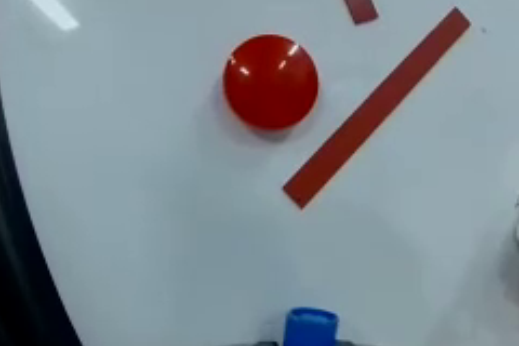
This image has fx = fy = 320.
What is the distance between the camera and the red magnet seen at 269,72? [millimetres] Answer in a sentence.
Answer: Judging by eye, the red magnet seen at 269,72 is 97 millimetres from the camera.
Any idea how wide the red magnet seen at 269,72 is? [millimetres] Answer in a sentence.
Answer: The true width of the red magnet seen at 269,72 is 30 millimetres.
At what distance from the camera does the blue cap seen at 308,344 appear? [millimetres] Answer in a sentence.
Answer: Measured from the camera, the blue cap seen at 308,344 is 106 millimetres away.
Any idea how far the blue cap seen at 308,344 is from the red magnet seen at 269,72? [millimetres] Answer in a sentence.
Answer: Going straight from the blue cap seen at 308,344 to the red magnet seen at 269,72 covers 91 millimetres.
